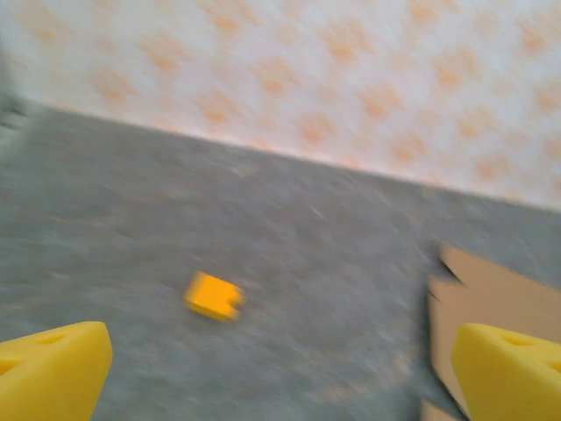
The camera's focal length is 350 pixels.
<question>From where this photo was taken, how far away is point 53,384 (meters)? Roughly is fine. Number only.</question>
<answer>0.07</answer>
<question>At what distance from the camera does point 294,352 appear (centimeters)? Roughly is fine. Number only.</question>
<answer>31</answer>
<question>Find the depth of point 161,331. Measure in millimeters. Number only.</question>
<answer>298</answer>
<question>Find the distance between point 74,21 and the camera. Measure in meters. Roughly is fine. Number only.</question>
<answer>0.40</answer>
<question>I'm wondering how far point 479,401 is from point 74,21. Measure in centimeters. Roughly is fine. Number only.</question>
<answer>51</answer>
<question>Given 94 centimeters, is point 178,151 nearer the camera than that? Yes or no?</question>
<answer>yes</answer>
